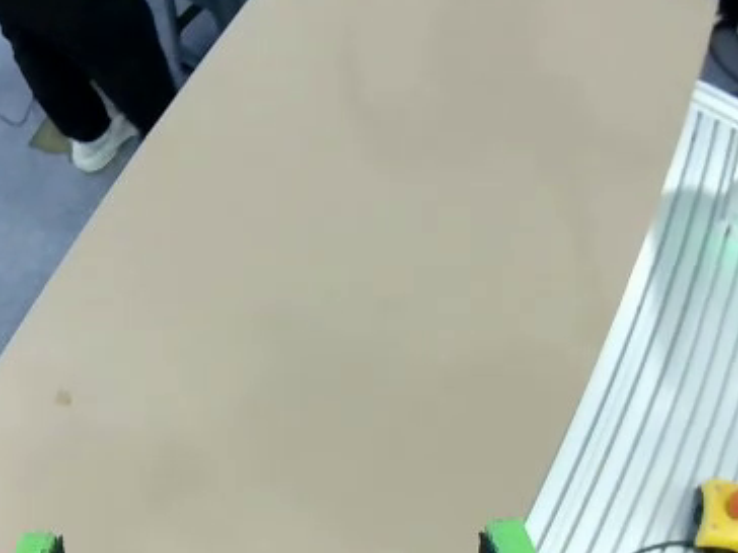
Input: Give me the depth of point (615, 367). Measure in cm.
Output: 91.0 centimeters
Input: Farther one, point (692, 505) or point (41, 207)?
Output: point (41, 207)
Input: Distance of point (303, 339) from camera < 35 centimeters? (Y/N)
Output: N
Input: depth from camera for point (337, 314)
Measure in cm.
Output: 79.3 centimeters
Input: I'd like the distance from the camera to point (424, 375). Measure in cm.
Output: 76.5 centimeters
